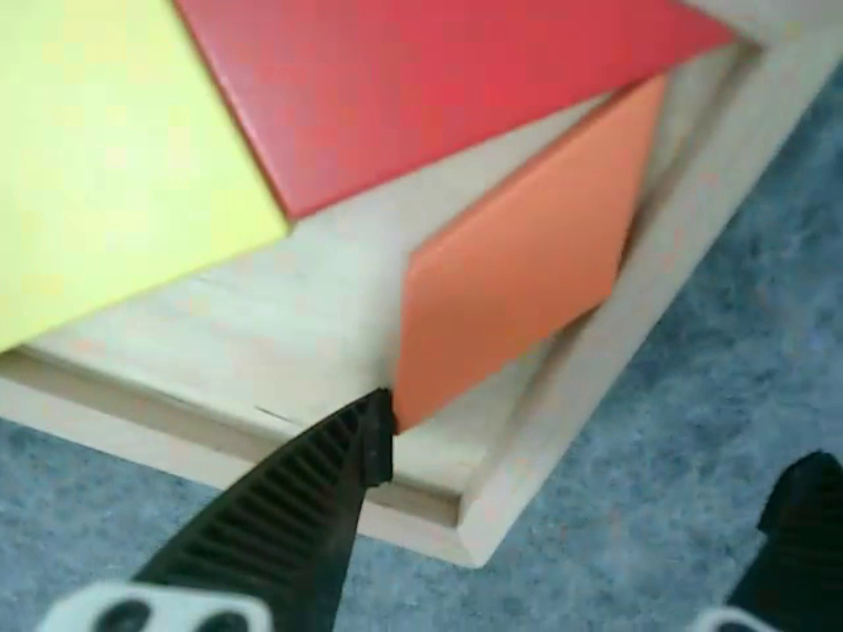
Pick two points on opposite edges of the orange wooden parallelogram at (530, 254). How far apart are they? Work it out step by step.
True size ≈ 2.8 cm
Endpoints: (485, 194), (579, 317)
Size in the image = sqrt((579 - 485)^2 + (317 - 194)^2) = 155 px
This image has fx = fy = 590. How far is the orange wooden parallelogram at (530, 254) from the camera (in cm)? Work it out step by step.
Distance from the camera = focal length * true size / size in the image = 590 * 2.8 / 155 = 10.7 cm
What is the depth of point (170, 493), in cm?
13.7
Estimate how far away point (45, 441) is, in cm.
13.1
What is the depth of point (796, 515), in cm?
9.1
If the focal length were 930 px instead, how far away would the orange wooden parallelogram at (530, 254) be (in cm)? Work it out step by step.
Distance from the camera = focal length * true size / size in the image = 930 * 2.8 / 155 = 16.8 cm
